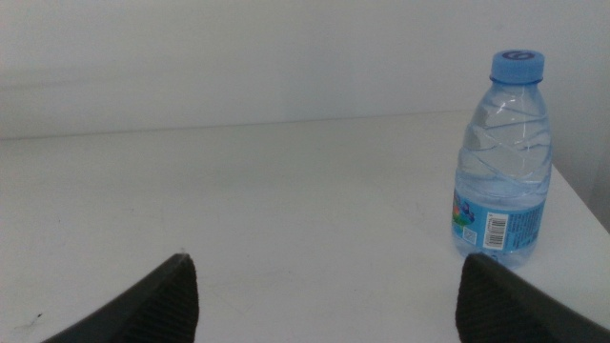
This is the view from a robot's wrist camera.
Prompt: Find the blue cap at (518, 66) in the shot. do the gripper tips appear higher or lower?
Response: lower

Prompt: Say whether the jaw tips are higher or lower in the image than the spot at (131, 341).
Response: higher

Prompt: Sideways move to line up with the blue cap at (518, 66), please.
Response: 12.7cm right

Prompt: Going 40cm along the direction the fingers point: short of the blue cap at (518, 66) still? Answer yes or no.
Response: no

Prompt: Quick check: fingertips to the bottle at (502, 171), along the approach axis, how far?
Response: 18.0cm

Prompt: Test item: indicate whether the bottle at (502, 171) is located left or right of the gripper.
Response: right

